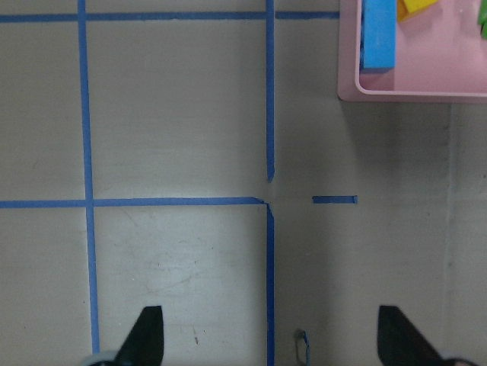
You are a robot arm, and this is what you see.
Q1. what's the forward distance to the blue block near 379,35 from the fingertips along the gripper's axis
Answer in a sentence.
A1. Measured along the approach axis, the fingertips are short of the blue block near 379,35 by 11.3 in.

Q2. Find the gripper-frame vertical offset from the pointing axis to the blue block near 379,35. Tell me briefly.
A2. It's 8.0 in up.

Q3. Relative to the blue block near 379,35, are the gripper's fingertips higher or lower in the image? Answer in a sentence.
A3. The gripper's fingertips are lower in the image.

